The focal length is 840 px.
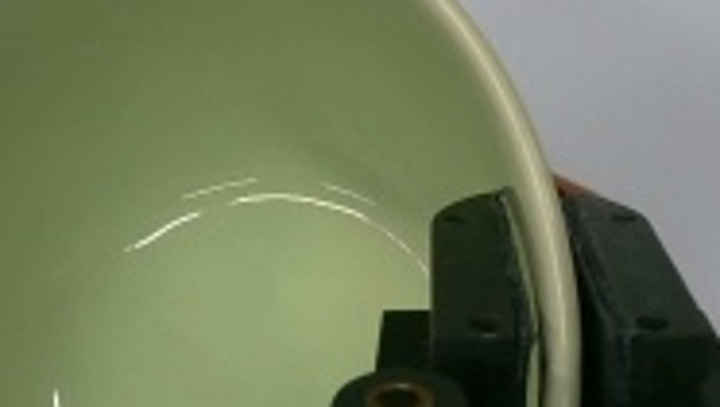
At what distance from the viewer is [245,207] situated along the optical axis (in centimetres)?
13.4

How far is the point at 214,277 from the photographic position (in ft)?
0.443

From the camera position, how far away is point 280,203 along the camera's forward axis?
13.2 cm

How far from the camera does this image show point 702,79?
0.212 meters

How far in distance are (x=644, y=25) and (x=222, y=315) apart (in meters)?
0.150

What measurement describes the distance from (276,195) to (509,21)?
5.20 inches

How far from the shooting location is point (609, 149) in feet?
0.694

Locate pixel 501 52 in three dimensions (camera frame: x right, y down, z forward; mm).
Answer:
(41, -43, 237)

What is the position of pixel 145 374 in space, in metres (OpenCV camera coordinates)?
(-0.033, 0.027, 0.136)

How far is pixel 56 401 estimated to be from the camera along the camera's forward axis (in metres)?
0.135

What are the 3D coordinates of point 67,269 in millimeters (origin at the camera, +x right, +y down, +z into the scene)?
(-44, 10, 134)

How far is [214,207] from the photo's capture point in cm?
13.5

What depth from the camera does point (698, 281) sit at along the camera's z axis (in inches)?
7.44

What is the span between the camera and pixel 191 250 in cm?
13.6
